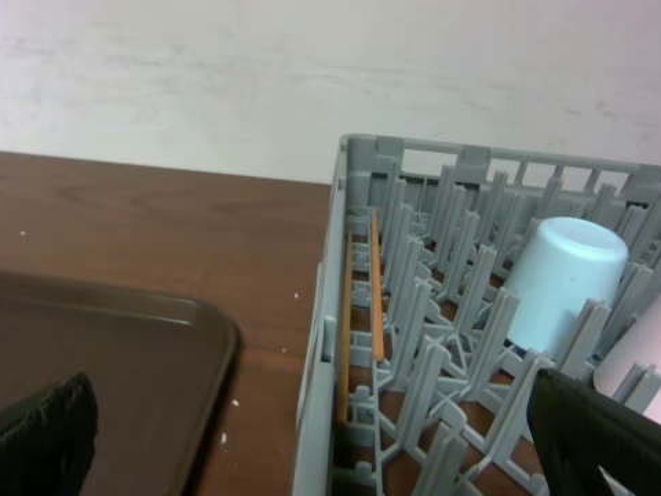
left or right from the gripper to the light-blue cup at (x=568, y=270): right
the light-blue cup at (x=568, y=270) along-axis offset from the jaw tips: 0.187 meters
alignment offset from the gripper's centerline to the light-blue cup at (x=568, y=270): 0.173 meters right; 0.064 meters down
